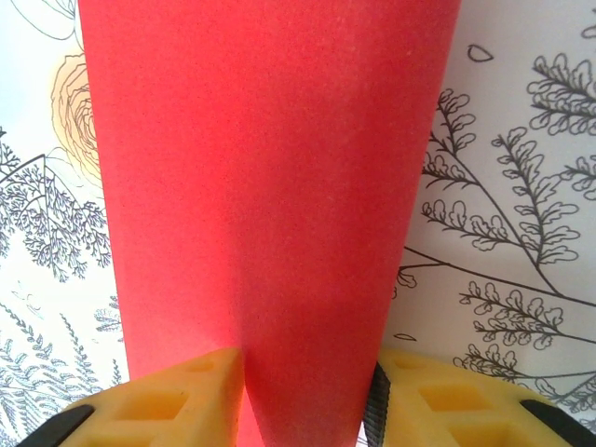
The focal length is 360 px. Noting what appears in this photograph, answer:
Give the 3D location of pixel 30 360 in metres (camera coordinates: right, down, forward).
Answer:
(-0.124, 0.063, 0.165)

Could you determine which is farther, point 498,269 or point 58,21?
point 58,21

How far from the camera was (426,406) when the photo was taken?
0.062 meters

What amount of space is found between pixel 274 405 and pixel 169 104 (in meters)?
0.077

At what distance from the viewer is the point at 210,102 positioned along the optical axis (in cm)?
7.5

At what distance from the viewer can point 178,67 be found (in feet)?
0.252

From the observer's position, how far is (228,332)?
0.095 metres

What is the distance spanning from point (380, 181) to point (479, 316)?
0.125 ft

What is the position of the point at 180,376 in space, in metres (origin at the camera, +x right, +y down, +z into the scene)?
(-0.024, 0.031, 0.072)

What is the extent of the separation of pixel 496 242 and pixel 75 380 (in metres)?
0.171

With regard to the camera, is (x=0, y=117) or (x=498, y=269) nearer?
(x=498, y=269)

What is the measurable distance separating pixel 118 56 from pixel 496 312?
0.101m

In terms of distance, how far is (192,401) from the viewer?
6.4 centimetres

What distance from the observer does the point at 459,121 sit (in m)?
0.066

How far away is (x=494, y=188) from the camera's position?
6.7cm

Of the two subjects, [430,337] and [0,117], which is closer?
[430,337]

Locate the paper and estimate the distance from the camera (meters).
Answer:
(270, 186), 0.074 meters

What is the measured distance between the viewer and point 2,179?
12.7 cm
